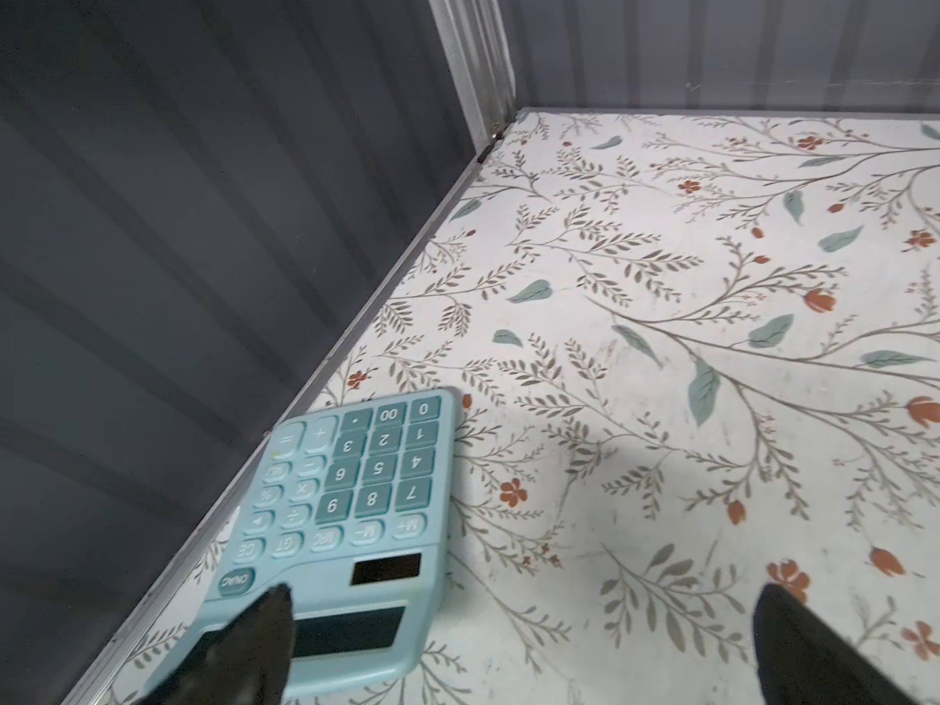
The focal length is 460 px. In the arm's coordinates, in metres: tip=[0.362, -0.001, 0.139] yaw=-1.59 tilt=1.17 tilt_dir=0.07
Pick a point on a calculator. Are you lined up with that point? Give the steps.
Calculator: at (338, 530)
Spot straight below the gripper: (584, 690)
Error right in the picture ≈ -0.111 m
Error up in the picture ≈ 0.062 m
Picture right, in the arm's axes = (cos(yaw), sin(yaw)) = (cos(-1.59), sin(-1.59)) = (-0.019, -1.000)
Picture up, in the arm's axes = (-sin(yaw), cos(yaw)) = (1.000, -0.019)
Move = error right × picture right + error up × picture up = -0.111 × (-0.019, -1.000) + 0.062 × (1.000, -0.019) = (0.064, 0.110) m
Target = tip + move = (0.362, -0.001) + (0.064, 0.110) = (0.426, 0.109) m
Distance to move = √(0.064² + 0.110²) = 0.127 m
Lined up (within 0.02 m)? 0.127 ≥ 0.02, so no
